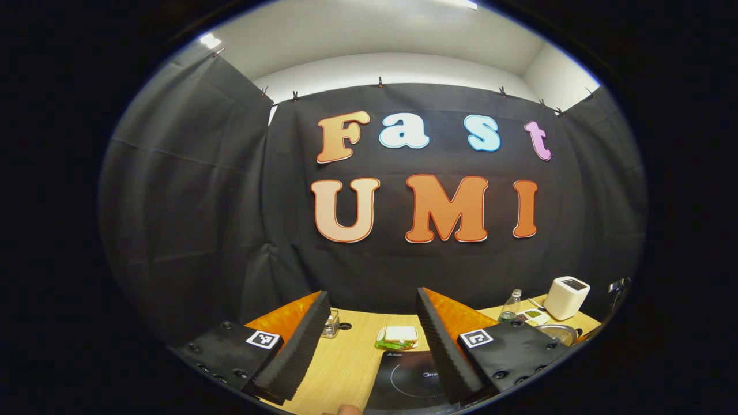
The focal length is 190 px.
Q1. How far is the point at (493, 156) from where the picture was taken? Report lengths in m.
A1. 0.646 metres.

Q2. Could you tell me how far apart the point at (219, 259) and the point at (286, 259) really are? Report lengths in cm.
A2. 33.2 centimetres.

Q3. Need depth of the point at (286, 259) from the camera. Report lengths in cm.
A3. 77.4 centimetres.

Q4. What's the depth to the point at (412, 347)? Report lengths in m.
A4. 0.374 metres.

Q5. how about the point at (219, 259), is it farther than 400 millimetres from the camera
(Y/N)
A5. Y.

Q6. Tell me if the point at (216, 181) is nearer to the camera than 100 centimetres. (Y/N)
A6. Y.

